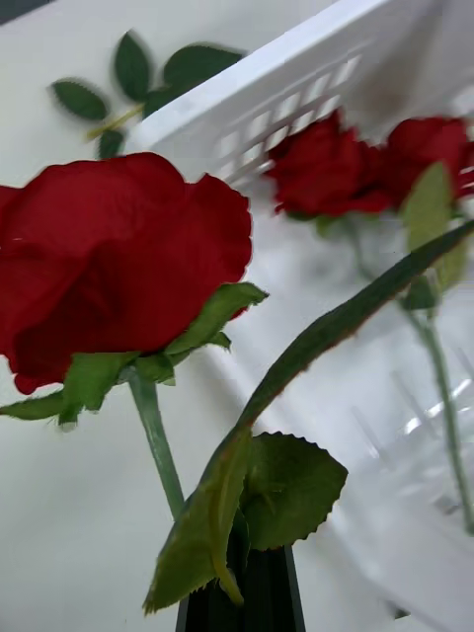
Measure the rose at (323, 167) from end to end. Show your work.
True size ~ 7.7 cm
Endpoints: (274, 178), (378, 157)
Apparent size = sqrt((378 - 274)**2 + (178 - 157)**2) = 106 px
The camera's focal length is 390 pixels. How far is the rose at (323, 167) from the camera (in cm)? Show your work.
Distance = focal length * true size / apparent size = 390 * 7.7 / 106 = 28.3 cm
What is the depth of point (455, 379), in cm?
33.7
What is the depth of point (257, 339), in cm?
32.0
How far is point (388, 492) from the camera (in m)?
0.329
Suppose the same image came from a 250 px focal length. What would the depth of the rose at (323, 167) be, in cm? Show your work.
Distance = focal length * true size / apparent size = 250 * 7.7 / 106 = 18.2 cm
